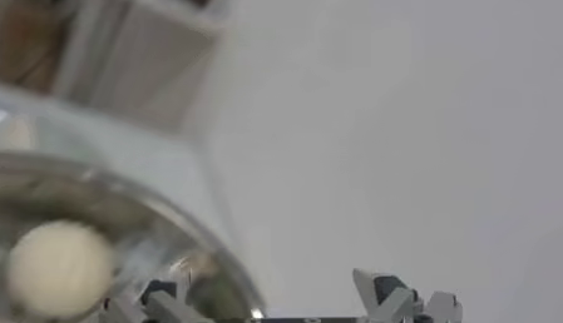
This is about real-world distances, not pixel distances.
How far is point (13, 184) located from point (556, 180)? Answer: Straight line: 0.468m.
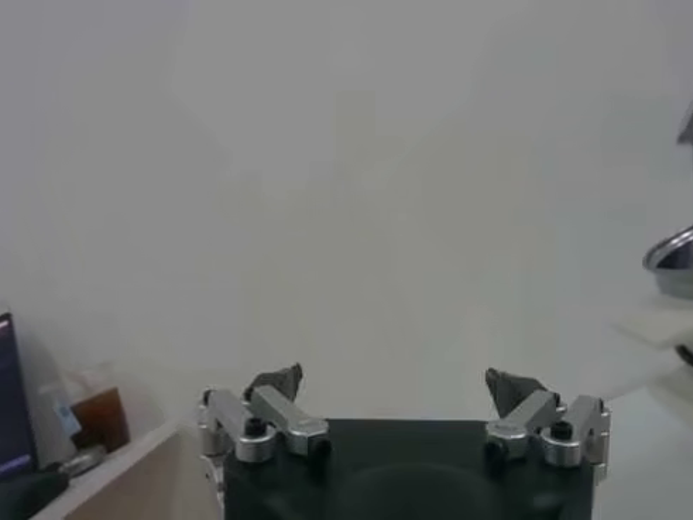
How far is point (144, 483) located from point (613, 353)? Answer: Straight line: 0.719m.
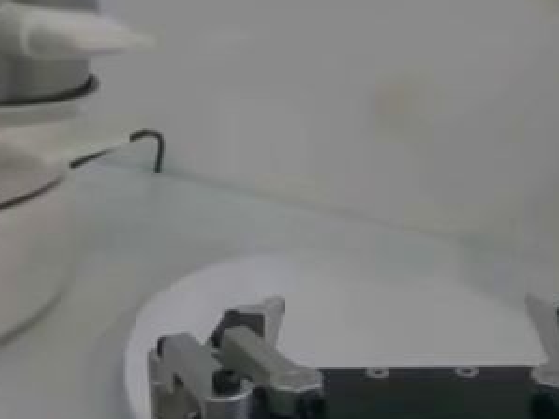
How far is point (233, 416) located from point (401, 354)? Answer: Straight line: 0.319m.
